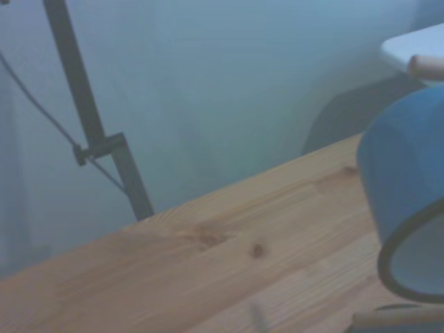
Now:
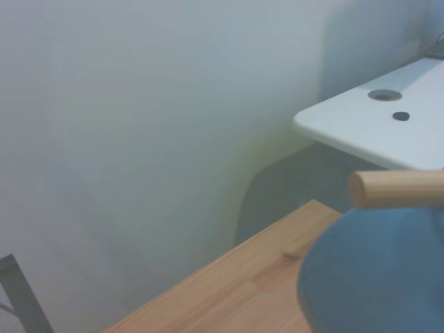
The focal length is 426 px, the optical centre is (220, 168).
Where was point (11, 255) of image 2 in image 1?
[120, 134]
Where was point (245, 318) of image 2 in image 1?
[304, 210]
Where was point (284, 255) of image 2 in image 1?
[346, 168]
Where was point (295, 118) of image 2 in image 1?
[381, 45]
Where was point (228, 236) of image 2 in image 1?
[294, 155]
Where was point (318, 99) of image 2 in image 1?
[407, 31]
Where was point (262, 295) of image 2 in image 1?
[320, 196]
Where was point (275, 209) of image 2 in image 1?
[343, 137]
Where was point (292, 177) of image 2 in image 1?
[366, 108]
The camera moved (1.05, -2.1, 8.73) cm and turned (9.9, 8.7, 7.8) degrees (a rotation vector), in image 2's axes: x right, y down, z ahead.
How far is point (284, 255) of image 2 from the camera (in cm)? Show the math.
In image 1: (346, 168)
Lens distortion: small
Without the rotation = (346, 168) rotated by (-9.9, -8.7, -7.8) degrees = (283, 229)
Parallax in y = 229 − 255 = -26 px
Pixels from centre = 229 − 168 = 61 px
Depth = (focal length × move down − pixels from centre × move ahead) ÷ parallax = (426 × (-2.1) − 61 × 8.73) ÷ (-26) = (-894.6 − 532.53) ÷ (-26) = -1427.13 ÷ (-26) = 54.9 cm
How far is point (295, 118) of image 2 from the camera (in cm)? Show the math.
In image 1: (381, 45)
Lens distortion: small
Without the rotation = (381, 45) rotated by (-9.9, -8.7, -7.8) degrees = (295, 110)
Parallax in y = 110 − 118 = -8 px, too small to triangulate
Depth by eye ≈ 89.0 cm
